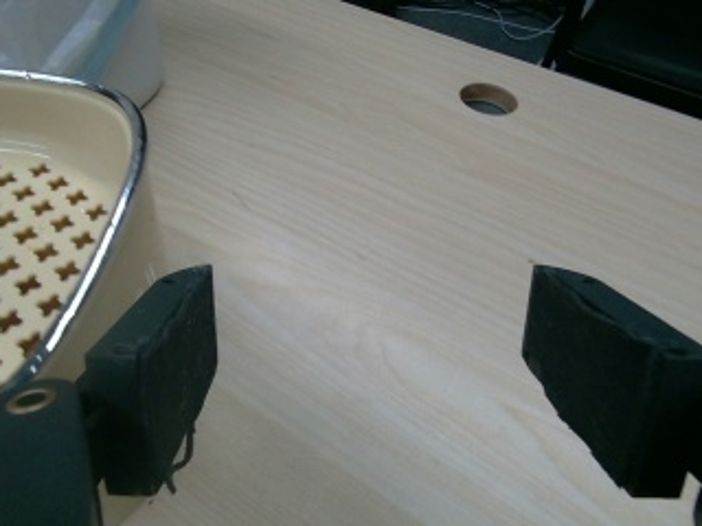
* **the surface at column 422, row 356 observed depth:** 9.9 inches
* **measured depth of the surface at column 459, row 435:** 9.0 inches
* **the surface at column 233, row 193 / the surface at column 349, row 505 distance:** 7.9 inches
